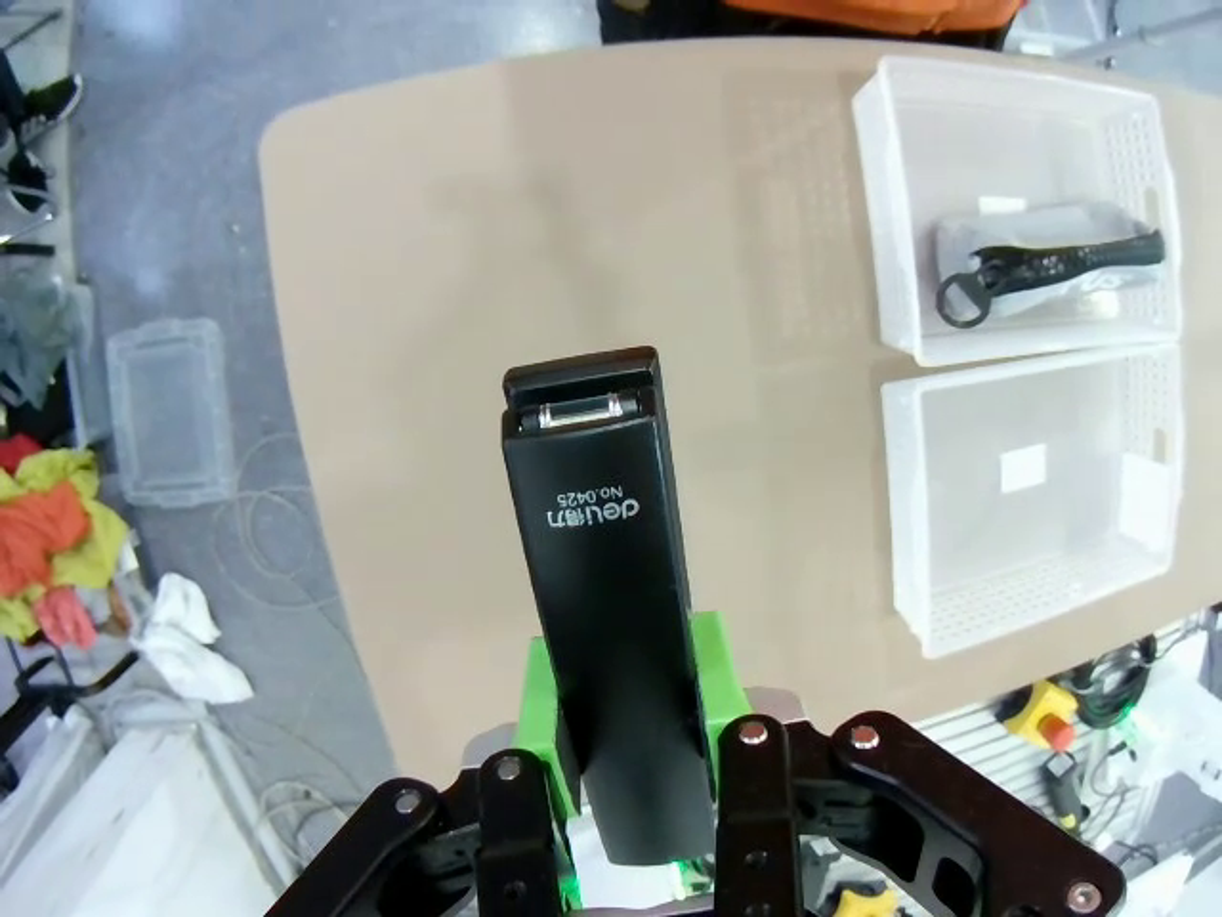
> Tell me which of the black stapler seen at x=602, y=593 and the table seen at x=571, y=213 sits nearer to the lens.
The black stapler
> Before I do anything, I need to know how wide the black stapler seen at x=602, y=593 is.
3 cm
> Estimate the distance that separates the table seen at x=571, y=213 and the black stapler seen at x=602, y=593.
39 cm
